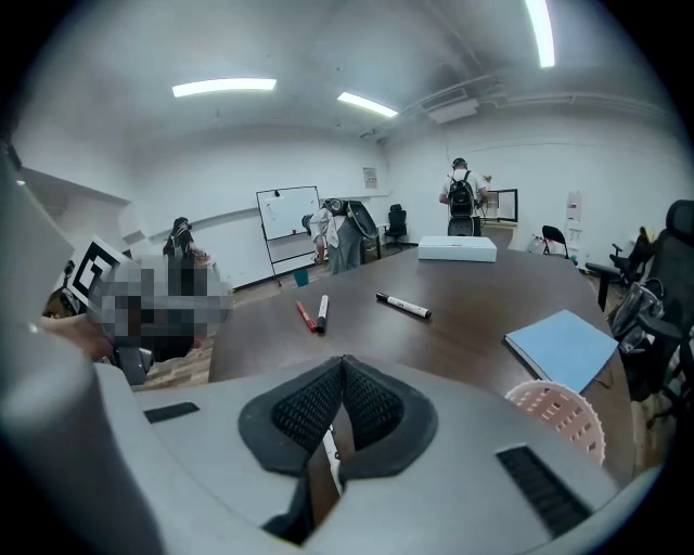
Compared with the white box at [458, 250], is the point at [346, 182] farther from the camera? Answer yes or no. yes
Compared with the point at [230, 247], is the point at [370, 178] farther from the camera? Answer yes or no. yes
Compared with the point at [435, 285], is the point at [256, 164] farther from the camera? Answer yes or no. yes
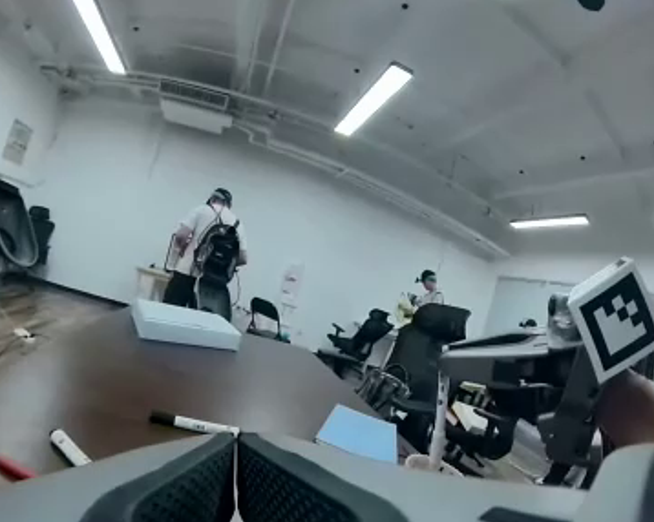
Compared with the point at [161, 353], is the point at [360, 216] farther from the camera? Answer yes or no. yes
Compared with the point at [263, 181], is the point at [24, 429] farther from the camera? Answer yes or no. no
Compared with the point at [313, 256], is the point at [472, 225] farther from the camera? Answer yes or no. yes
